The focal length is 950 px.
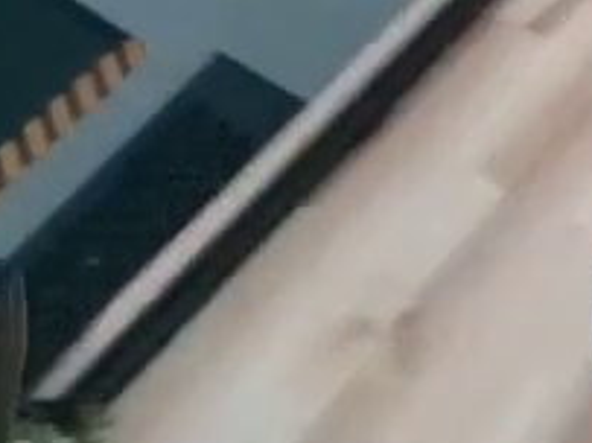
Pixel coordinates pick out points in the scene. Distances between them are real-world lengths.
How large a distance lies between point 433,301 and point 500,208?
0.077m

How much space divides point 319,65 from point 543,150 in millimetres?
1221

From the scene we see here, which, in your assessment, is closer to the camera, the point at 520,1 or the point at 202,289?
the point at 202,289

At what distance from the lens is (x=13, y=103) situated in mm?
1816

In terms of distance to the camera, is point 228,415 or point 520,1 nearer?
point 228,415

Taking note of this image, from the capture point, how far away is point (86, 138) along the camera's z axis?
1760 mm

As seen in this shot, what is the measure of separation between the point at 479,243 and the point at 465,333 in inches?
2.38

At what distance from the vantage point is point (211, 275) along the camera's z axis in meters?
0.584

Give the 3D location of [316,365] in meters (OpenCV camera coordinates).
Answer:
(0.010, 0.082, 0.560)

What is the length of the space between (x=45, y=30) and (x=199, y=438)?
60.50 inches

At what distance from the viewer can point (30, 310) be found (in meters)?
0.915

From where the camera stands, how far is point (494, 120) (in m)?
0.633

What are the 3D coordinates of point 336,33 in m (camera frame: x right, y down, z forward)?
(0.077, -0.371, 1.843)

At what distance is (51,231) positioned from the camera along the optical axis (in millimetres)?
961

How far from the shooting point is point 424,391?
54.6 centimetres

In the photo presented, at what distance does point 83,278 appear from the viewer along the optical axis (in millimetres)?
924

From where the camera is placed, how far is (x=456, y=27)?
26.44 inches

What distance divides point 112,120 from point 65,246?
0.863 metres

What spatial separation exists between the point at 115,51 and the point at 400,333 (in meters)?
1.423

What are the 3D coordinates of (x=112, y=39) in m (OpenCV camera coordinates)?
(-0.376, -0.371, 1.879)
